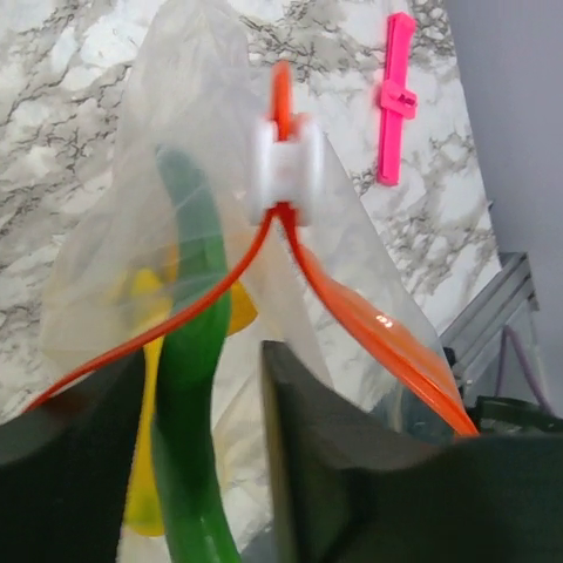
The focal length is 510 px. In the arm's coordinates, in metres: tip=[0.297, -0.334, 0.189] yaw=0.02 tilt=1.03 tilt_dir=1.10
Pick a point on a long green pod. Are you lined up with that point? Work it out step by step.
Long green pod: pixel (196, 528)
Going straight down, the gripper lands at: (22, 317)
Gap right in the picture ≈ -0.008 m (measured in the arm's xy plane; from this camera angle, the point appears right of the landing spot)
Gap up in the picture ≈ -0.047 m
Picture right, in the arm's axes = (cos(yaw), sin(yaw)) = (cos(0.02), sin(0.02)) = (1.000, 0.020)
Picture up, in the arm's axes = (-sin(yaw), cos(yaw)) = (-0.020, 1.000)
Move = gap right × picture right + gap up × picture up = -0.008 × (1.000, 0.020) + (-0.047) × (-0.020, 1.000) = (-0.007, -0.047) m
Goal = tip + move = (0.297, -0.334) + (-0.007, -0.047) = (0.290, -0.381) m
Distance to move = √((-0.007)² + (-0.047)²) = 0.048 m
Lined up (within 0.02 m)? 0.048 ≥ 0.02, so no
